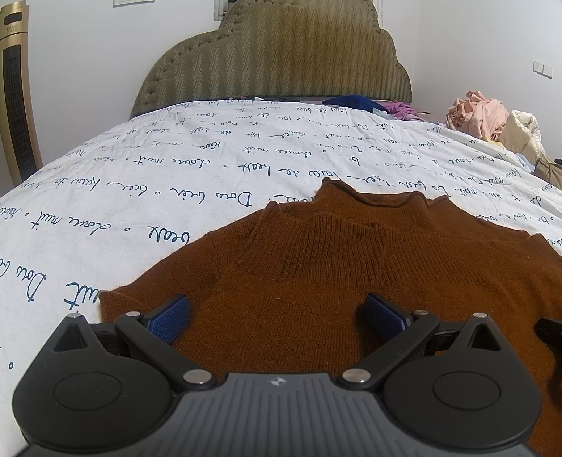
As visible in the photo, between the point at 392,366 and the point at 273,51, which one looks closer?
the point at 392,366

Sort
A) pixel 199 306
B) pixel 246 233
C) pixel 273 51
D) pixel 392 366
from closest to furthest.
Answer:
1. pixel 392 366
2. pixel 199 306
3. pixel 246 233
4. pixel 273 51

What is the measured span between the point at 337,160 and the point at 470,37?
2.253m

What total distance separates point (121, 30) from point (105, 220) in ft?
3.364

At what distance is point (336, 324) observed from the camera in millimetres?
137

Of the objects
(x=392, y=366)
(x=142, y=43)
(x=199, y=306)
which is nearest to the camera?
(x=392, y=366)

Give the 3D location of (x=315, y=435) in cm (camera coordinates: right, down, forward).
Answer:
(0.6, 3.8, 3.9)

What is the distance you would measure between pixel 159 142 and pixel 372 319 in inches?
14.31

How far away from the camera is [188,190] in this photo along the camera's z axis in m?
0.256

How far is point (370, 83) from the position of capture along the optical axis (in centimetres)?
160.8

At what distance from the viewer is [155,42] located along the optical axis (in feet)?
2.679

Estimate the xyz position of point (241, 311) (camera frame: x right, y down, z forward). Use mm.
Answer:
(-21, 44, 139)

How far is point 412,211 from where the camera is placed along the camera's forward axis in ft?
0.784

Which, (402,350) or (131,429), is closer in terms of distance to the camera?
(131,429)

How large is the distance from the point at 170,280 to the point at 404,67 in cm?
239.7

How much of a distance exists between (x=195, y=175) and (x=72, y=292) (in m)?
0.180

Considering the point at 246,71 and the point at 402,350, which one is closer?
the point at 402,350

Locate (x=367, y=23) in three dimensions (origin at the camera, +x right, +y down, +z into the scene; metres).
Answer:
(0.565, -1.332, 1.323)

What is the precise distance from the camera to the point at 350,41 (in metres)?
1.326

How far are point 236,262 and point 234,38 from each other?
1181 mm

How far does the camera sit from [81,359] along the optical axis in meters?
0.053

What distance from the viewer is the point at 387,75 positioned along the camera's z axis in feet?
5.476

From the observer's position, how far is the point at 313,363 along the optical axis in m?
0.116
